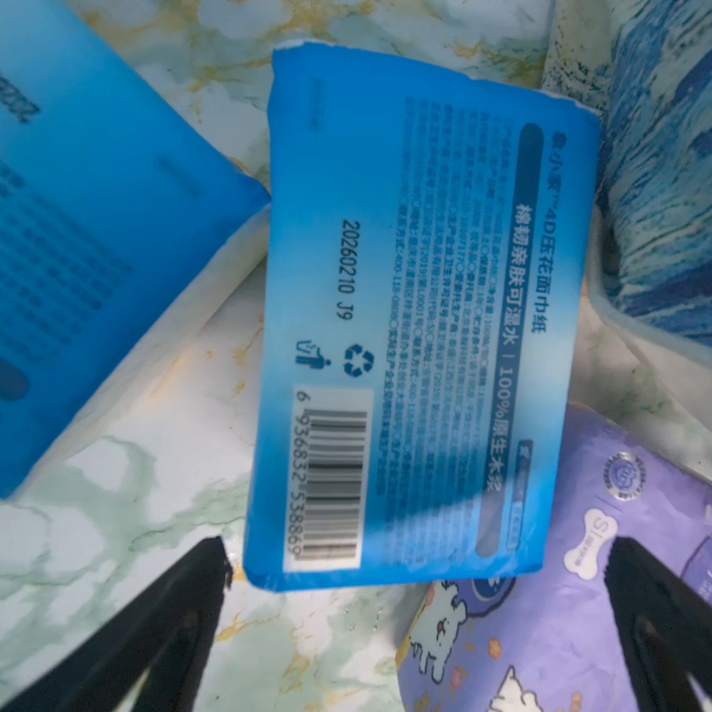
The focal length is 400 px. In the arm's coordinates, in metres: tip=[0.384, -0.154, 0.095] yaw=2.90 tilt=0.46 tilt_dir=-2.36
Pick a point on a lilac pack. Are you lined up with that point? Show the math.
Lilac pack: pixel (511, 644)
Going straight down, the gripper lands at: (401, 539)
Offset right in the picture ≈ 0.043 m
Offset up in the picture ≈ -0.053 m
Picture right, in the arm's axes = (cos(yaw), sin(yaw)) = (cos(2.90), sin(2.90)) = (-0.971, 0.239)
Picture up, in the arm's axes = (-sin(yaw), cos(yaw)) = (-0.239, -0.971)
Move = offset right × picture right + offset up × picture up = 0.043 × (-0.971, 0.239) + (-0.053) × (-0.239, -0.971) = (-0.029, 0.062) m
Goal = tip + move = (0.384, -0.154) + (-0.029, 0.062) = (0.355, -0.092) m
Length of the move = √((-0.029)² + 0.062²) = 0.068 m
Lined up (within 0.02 m)? 0.068 ≥ 0.02, so no
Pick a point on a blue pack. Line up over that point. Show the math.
Blue pack: pixel (435, 171)
Going straight down, the gripper lands at: (401, 539)
Offset right in the picture ≈ 0.008 m
Offset up in the picture ≈ 0.086 m
Picture right, in the arm's axes = (cos(yaw), sin(yaw)) = (cos(2.90), sin(2.90)) = (-0.971, 0.239)
Picture up, in the arm's axes = (-sin(yaw), cos(yaw)) = (-0.239, -0.971)
Move = offset right × picture right + offset up × picture up = 0.008 × (-0.971, 0.239) + 0.086 × (-0.239, -0.971) = (-0.028, -0.082) m
Goal = tip + move = (0.384, -0.154) + (-0.028, -0.082) = (0.356, -0.236) m
Length of the move = √((-0.028)² + (-0.082)²) = 0.087 m
Lined up before moving (within 0.02 m)? 0.087 ≥ 0.02, so no
